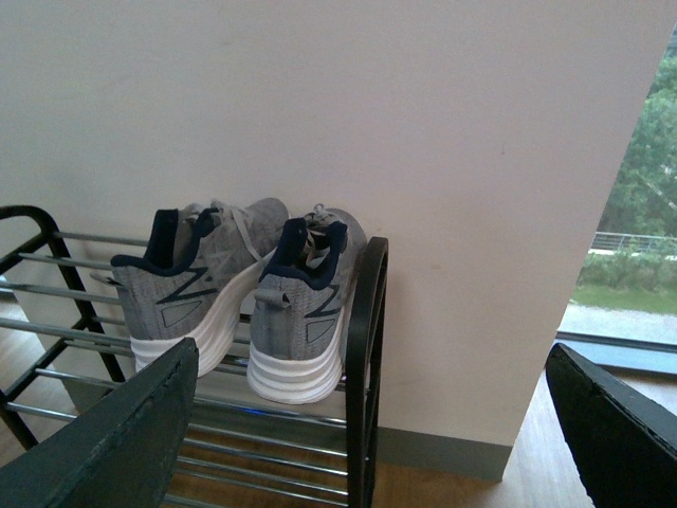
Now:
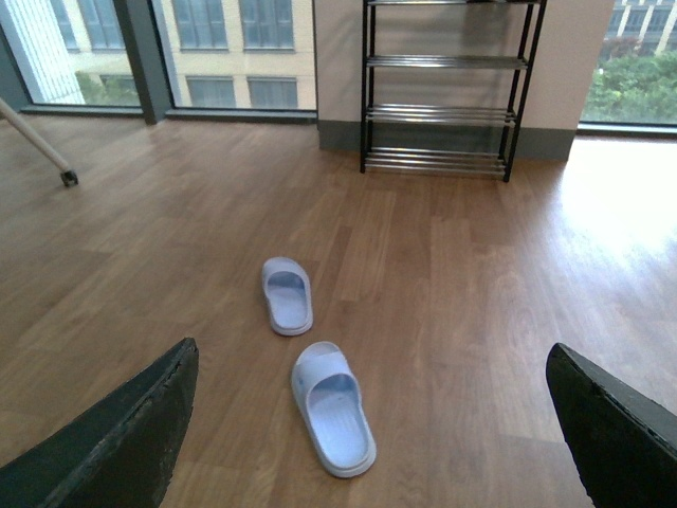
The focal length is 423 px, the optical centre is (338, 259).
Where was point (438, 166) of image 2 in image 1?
hidden
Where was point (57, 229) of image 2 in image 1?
hidden
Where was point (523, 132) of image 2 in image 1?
hidden
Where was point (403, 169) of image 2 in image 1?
hidden
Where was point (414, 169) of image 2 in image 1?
hidden
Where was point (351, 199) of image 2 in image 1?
hidden
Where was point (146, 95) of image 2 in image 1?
hidden
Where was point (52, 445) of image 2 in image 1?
on the gripper
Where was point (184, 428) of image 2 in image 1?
on the gripper
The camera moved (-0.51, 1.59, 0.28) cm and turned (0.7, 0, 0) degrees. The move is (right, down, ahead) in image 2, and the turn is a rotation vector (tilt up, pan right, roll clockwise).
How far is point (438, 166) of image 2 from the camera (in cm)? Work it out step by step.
In image 1: hidden, so can't triangulate
Estimated depth ≈ 162.7 cm
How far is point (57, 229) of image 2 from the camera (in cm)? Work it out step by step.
In image 1: hidden, so can't triangulate
Estimated depth ≈ 121.0 cm
